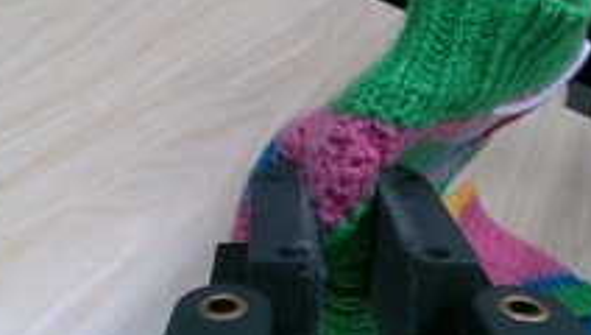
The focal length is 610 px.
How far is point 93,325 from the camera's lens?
200mm

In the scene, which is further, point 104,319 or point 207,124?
point 207,124

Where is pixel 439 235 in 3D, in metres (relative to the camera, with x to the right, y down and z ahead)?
(0.020, 0.009, 0.083)

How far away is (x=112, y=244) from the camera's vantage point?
228 mm

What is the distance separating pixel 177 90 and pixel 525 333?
27.1 cm

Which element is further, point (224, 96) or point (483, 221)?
point (224, 96)

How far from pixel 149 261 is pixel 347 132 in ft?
0.46

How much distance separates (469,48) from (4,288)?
0.564 ft

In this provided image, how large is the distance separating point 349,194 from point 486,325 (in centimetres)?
3.9

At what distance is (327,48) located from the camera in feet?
1.31

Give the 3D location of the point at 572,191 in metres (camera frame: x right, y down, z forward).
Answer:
(0.155, 0.013, 0.341)

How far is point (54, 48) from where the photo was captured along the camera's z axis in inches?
12.51

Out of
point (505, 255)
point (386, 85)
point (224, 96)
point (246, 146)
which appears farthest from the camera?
point (224, 96)

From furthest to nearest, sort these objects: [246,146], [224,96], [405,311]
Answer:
[224,96] > [246,146] > [405,311]

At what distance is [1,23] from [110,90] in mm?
80

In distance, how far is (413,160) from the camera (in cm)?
11.8

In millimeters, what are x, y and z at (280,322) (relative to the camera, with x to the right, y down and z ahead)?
(-2, 20, 79)

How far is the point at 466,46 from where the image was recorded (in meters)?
0.10

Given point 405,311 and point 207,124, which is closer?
point 405,311

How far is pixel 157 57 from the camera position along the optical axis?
337mm

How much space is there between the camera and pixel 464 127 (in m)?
0.12

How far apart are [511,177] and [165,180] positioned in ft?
0.62

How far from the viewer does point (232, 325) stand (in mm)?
69
